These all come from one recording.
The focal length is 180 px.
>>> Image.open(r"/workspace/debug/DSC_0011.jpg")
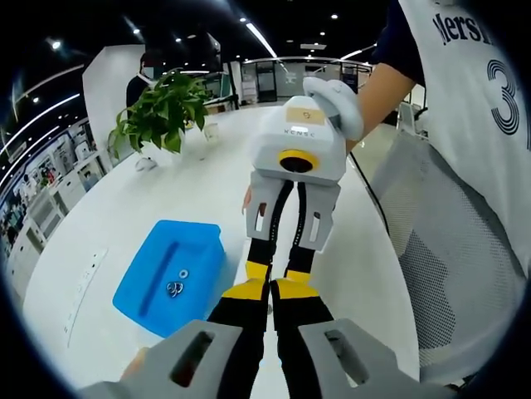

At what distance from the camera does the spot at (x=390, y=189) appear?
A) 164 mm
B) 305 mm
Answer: B) 305 mm
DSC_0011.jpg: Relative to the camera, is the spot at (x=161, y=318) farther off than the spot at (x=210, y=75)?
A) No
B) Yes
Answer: A) No
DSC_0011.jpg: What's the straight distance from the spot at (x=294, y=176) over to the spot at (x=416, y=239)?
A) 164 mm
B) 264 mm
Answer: B) 264 mm
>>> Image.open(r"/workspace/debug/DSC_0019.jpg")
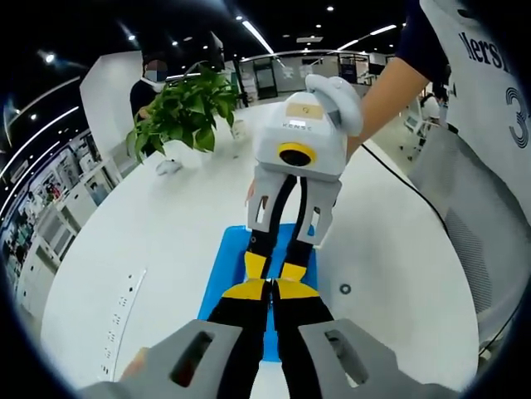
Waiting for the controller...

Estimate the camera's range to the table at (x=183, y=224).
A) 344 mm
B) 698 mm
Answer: A) 344 mm
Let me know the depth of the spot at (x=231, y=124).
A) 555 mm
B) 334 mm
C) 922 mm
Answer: A) 555 mm
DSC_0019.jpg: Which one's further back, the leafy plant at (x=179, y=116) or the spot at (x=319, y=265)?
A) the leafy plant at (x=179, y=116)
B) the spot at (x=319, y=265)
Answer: A) the leafy plant at (x=179, y=116)
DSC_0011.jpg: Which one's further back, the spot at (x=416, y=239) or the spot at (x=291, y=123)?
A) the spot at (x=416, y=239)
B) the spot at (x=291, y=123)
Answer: A) the spot at (x=416, y=239)
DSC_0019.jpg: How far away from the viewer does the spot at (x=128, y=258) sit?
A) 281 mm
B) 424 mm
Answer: A) 281 mm
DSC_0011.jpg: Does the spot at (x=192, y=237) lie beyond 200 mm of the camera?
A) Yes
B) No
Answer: A) Yes
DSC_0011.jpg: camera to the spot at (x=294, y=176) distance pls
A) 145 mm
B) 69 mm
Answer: A) 145 mm
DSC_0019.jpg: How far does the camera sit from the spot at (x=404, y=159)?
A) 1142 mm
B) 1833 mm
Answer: B) 1833 mm
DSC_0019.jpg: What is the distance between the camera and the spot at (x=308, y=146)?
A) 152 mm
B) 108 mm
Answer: B) 108 mm
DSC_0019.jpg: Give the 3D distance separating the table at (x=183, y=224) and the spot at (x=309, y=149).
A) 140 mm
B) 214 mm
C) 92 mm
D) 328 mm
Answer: D) 328 mm
